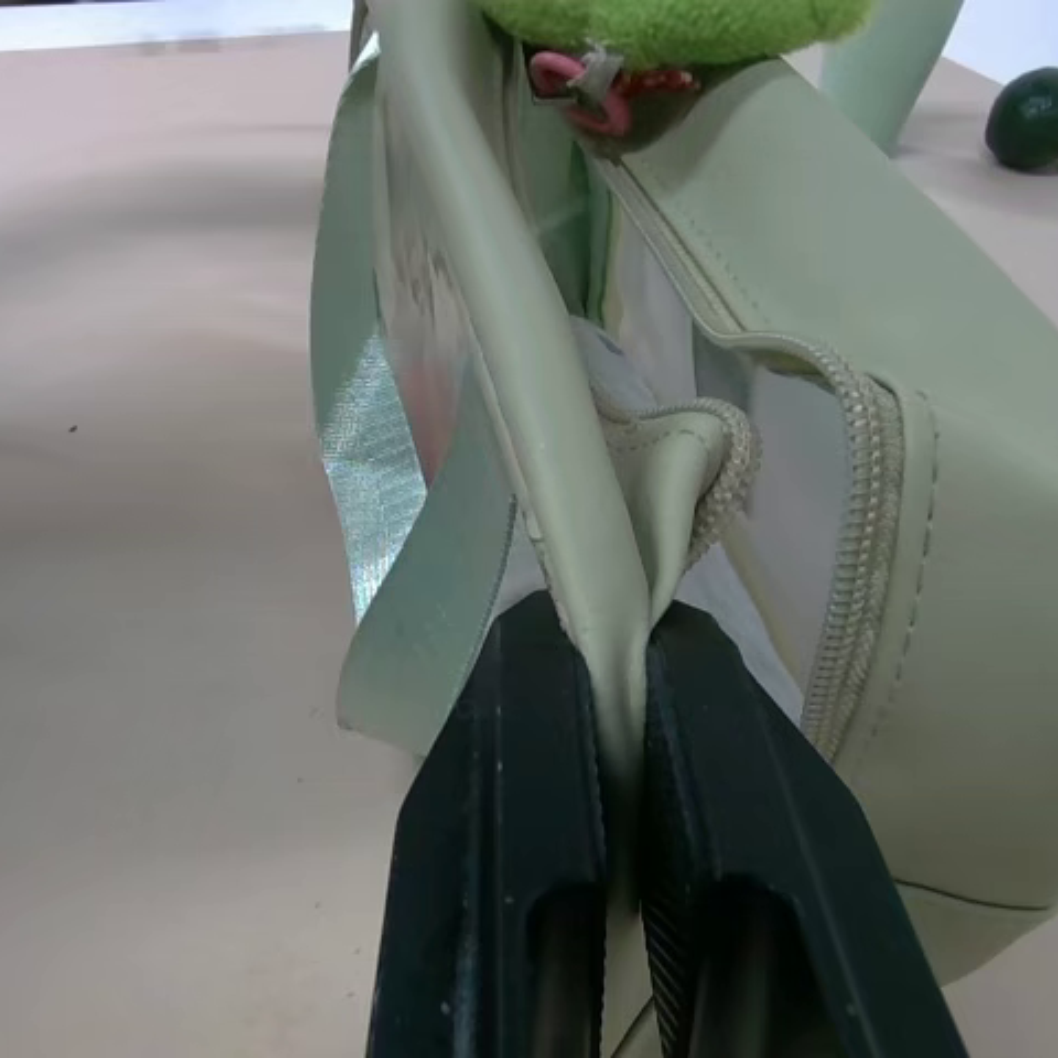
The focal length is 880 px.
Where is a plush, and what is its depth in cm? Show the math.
Pixel: (735, 42)
Edge pixels: (514, 35), (843, 35)
Apparent span = 843 − 514 = 329 px
Actual span ≈ 5.4 cm
Distance from the camera = focal length × actual span / apparent span = 880 × 5.4 / 329 = 14.4 cm
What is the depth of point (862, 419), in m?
0.083
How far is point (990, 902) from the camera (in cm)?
10.4
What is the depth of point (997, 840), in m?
0.097
